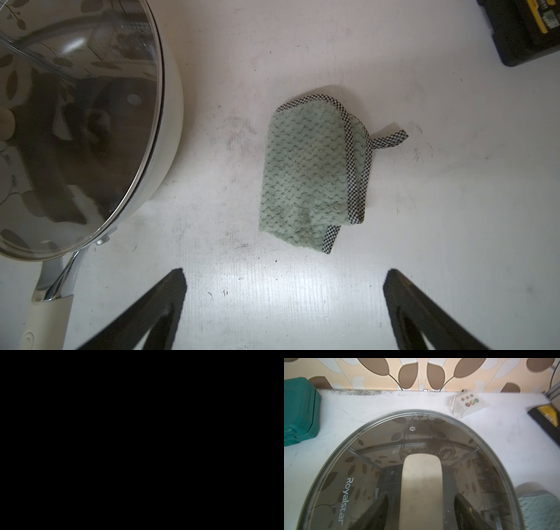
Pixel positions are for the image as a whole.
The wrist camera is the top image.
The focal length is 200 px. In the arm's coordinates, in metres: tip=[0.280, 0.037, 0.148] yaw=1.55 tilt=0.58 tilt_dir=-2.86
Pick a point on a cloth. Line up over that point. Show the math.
Cloth: pixel (306, 175)
Where the gripper would land: (304, 233)
Gap right in the image ≈ 0.002 m
Gap up in the image ≈ 0.058 m
Image right, in the arm's axes = (cos(yaw), sin(yaw)) = (cos(1.55), sin(1.55)) = (0.021, 1.000)
Image up, in the arm's axes = (-sin(yaw), cos(yaw)) = (-1.000, 0.021)
Move = gap right × image right + gap up × image up = 0.002 × (0.021, 1.000) + 0.058 × (-1.000, 0.021) = (-0.058, 0.003) m
Target = tip + move = (0.280, 0.037) + (-0.058, 0.003) = (0.222, 0.040) m
Distance to move = √((-0.058)² + 0.003²) = 0.058 m
Lined up already (within 0.02 m)? 0.058 ≥ 0.02, so no
